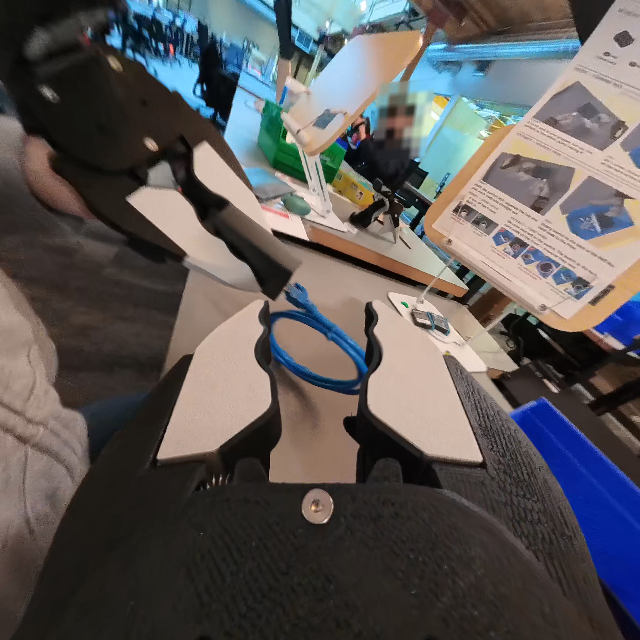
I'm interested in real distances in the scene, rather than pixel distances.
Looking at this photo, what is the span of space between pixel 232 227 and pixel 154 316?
1176 mm

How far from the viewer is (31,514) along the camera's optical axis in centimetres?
13.3

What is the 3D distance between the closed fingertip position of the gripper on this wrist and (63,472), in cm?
18.1

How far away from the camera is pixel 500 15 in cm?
432.0

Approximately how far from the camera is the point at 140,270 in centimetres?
130.6

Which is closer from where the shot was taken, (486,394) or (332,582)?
(332,582)

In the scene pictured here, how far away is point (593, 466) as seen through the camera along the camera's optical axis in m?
0.306

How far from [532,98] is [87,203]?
597.2cm

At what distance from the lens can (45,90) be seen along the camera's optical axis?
12.8 cm

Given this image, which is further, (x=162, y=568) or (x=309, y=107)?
(x=309, y=107)

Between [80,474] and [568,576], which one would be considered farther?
[80,474]

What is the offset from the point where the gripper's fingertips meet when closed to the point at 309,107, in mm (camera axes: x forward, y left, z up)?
(442, 22, 457)

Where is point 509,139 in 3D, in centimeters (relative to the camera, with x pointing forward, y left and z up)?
(47.3, -33.5, 31.9)

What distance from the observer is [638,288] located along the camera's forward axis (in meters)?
0.415

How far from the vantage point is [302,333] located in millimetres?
383

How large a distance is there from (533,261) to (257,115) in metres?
1.564

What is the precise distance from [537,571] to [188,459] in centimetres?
6.8

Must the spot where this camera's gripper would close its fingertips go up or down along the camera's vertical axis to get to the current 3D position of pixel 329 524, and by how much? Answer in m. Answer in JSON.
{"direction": "down", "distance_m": 0.044}

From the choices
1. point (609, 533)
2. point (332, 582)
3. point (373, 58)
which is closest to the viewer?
point (332, 582)

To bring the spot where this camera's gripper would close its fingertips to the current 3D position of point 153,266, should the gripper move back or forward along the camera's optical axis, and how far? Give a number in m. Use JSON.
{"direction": "forward", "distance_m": 1.217}

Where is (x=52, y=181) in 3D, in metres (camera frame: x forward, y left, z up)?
(0.158, 0.158, 0.082)

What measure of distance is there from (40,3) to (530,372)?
0.788 meters

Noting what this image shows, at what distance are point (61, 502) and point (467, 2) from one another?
279.50 inches

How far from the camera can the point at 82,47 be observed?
0.446 feet

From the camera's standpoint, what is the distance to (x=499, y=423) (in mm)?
69

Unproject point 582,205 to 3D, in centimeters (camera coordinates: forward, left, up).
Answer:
(43.8, -42.8, 18.6)

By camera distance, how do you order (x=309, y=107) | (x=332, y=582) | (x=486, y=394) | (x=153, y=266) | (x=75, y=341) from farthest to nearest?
1. (x=153, y=266)
2. (x=75, y=341)
3. (x=309, y=107)
4. (x=486, y=394)
5. (x=332, y=582)
